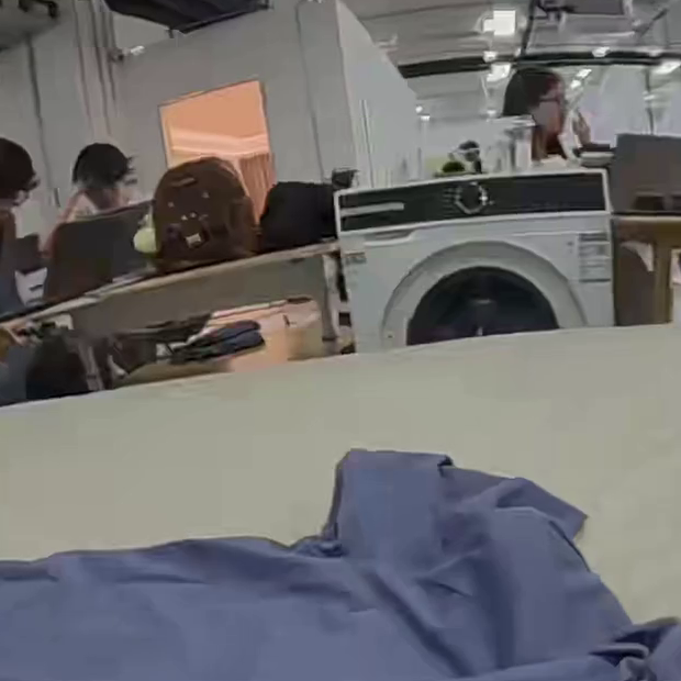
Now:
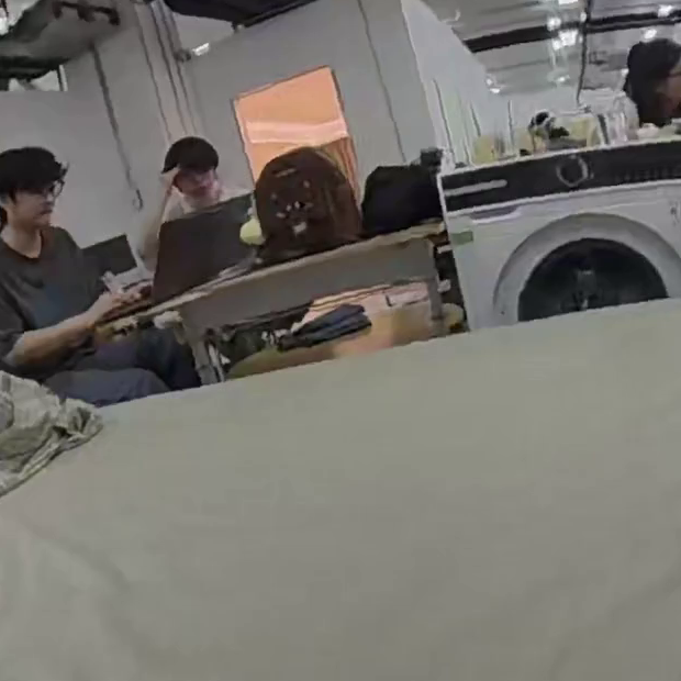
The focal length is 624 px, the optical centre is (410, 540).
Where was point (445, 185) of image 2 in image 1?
[342, 204]
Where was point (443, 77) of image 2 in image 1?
[371, 100]
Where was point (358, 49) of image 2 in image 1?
[290, 65]
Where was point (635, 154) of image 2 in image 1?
[536, 184]
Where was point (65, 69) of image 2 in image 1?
out of view
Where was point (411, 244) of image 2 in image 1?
[303, 262]
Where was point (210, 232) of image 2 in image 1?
[108, 237]
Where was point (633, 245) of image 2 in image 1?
[526, 275]
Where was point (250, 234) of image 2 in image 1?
[145, 242]
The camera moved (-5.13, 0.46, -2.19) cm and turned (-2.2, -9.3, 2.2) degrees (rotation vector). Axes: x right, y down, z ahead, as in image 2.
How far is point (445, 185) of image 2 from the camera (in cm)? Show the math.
In image 1: (342, 204)
Lens distortion: too large to triangulate
Depth by eye ≈ 121.8 cm
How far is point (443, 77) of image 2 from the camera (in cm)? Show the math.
In image 1: (371, 100)
Lens distortion: too large to triangulate
Depth by eye ≈ 538.2 cm
